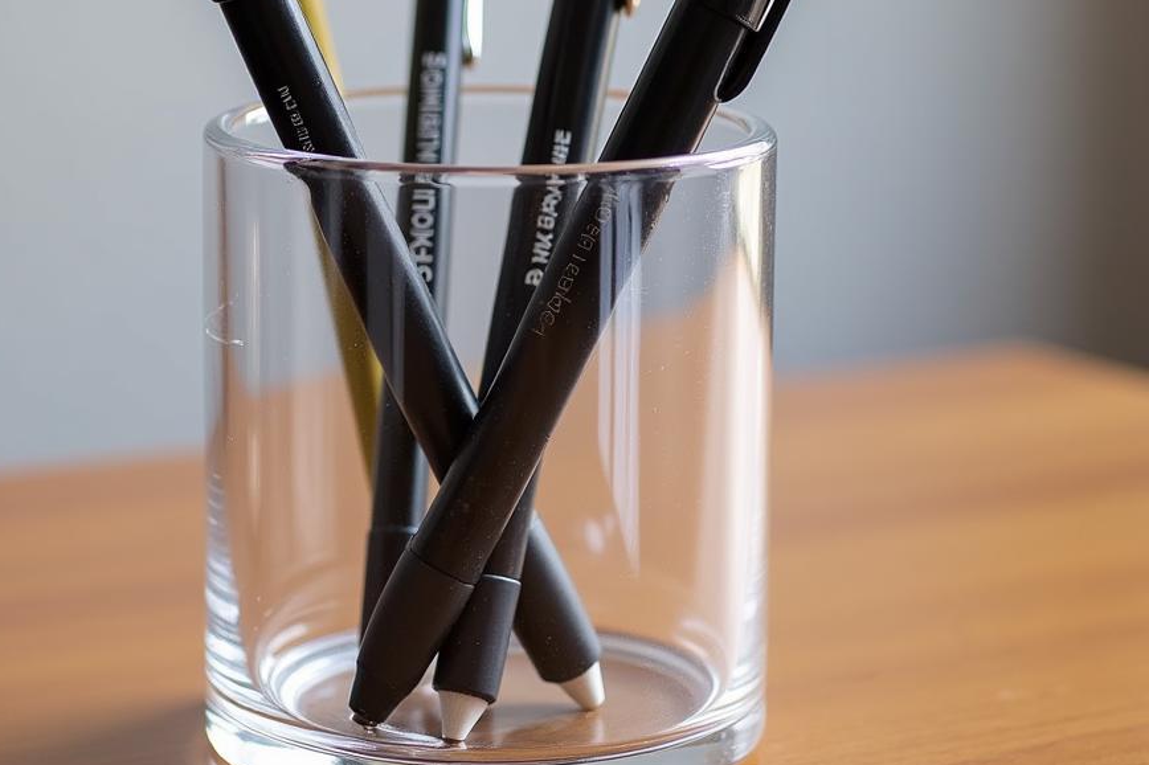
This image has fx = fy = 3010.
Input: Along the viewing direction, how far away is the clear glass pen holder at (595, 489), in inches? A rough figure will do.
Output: Looks like 17 inches.
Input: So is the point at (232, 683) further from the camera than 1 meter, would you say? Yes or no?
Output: no
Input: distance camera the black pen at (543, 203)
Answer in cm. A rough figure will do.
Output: Somewhere near 41 centimeters.
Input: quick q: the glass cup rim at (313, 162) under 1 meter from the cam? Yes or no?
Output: yes
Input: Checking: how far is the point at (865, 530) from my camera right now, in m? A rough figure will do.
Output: 0.54 meters from the camera.
